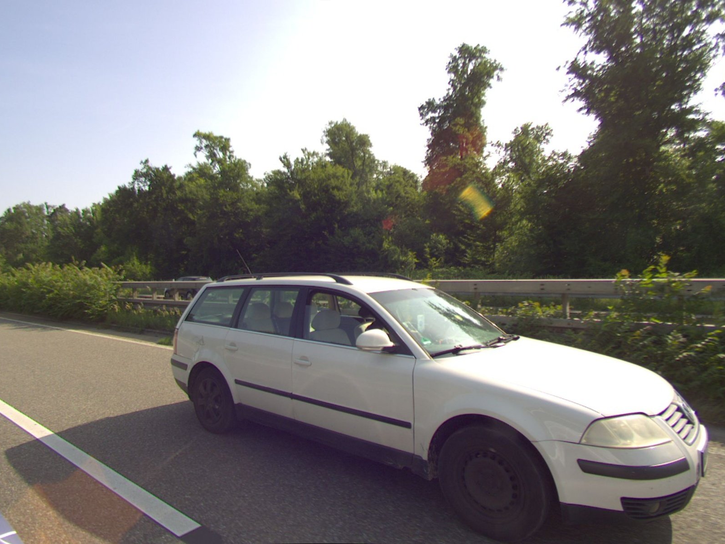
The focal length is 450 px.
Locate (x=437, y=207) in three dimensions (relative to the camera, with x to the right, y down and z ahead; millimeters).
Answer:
(7872, -6685, 49101)

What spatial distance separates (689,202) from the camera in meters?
28.9

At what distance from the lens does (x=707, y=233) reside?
27.5 metres

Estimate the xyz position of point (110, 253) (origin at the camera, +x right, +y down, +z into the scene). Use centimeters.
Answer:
(-4390, -314, 7569)

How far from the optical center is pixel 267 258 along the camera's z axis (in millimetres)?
51126

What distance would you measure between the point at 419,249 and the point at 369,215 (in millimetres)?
6044

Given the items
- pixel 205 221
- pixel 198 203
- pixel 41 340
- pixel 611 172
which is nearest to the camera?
pixel 41 340

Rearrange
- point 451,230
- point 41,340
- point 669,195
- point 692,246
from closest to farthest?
point 41,340
point 669,195
point 692,246
point 451,230

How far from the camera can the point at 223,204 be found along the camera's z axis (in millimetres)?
50053

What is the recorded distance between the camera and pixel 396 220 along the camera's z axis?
4816cm

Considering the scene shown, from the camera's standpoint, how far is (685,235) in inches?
1129

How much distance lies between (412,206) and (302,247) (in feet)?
86.9

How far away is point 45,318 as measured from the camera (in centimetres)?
1645

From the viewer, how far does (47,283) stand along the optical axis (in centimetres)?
1600

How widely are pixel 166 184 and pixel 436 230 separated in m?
39.5

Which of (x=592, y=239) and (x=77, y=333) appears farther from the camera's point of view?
(x=592, y=239)

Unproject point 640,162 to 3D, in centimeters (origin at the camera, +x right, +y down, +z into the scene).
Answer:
(1721, -664, 2953)

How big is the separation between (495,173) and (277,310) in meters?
39.6

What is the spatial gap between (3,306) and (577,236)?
3507 cm

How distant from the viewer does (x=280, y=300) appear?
18.5 ft

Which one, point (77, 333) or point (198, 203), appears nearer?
point (77, 333)

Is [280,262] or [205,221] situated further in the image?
[205,221]

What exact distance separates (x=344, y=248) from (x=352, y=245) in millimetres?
983
